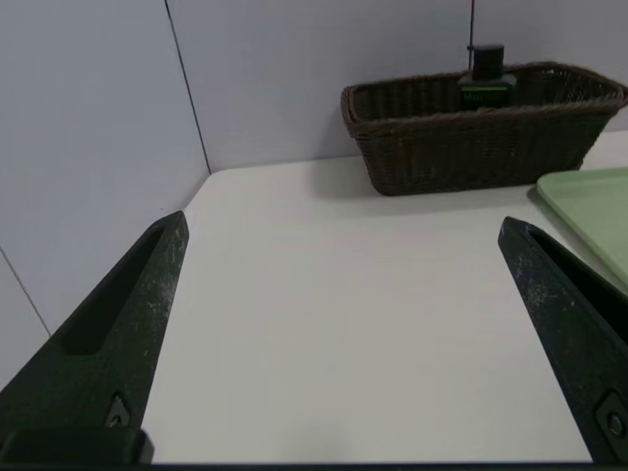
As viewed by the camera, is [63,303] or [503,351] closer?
[503,351]

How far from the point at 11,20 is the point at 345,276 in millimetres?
329

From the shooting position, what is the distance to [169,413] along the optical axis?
0.885 ft

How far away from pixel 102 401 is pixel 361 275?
31.7cm

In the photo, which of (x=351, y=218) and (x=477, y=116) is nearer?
(x=477, y=116)

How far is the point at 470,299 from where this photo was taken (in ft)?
1.076

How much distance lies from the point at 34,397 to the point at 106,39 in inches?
18.14

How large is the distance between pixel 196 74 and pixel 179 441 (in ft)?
1.716

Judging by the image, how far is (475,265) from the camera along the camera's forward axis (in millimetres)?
365

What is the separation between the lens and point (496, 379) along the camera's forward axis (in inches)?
10.24

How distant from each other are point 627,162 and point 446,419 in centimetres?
44.6

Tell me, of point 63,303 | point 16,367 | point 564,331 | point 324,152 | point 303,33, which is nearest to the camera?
point 564,331

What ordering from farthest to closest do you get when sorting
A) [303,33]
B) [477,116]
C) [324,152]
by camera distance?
[324,152], [303,33], [477,116]

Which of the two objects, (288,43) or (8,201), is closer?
(8,201)

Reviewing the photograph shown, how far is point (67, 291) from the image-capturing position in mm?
358

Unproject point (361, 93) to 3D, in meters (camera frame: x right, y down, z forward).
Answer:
(0.066, -0.196, 0.584)

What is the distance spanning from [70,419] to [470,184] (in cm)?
49.0

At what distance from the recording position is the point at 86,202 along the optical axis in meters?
0.388

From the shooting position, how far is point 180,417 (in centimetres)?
26.7

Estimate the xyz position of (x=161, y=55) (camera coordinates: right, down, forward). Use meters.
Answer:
(-0.198, -0.232, 0.543)

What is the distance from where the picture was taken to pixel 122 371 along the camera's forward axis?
76 mm

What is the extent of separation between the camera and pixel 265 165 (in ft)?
2.205

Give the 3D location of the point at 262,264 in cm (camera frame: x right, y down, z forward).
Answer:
(-5.0, 2.9, 41.3)
